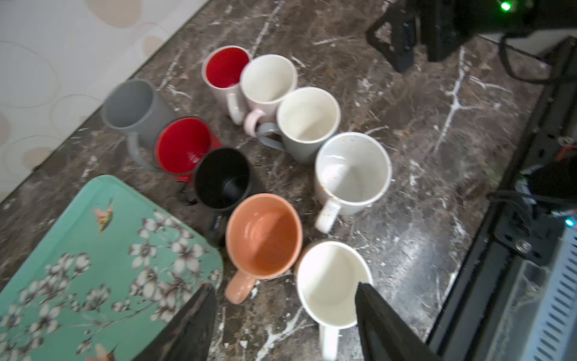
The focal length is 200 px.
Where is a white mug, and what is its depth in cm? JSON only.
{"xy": [353, 168], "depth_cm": 33.5}
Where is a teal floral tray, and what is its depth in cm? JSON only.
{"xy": [119, 263], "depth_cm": 32.9}
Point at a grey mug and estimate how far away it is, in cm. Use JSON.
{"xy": [127, 107], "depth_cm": 30.9}
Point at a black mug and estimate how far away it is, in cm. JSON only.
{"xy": [227, 182], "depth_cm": 34.5}
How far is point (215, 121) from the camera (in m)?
0.400
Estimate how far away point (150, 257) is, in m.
0.327
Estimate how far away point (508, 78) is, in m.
0.363
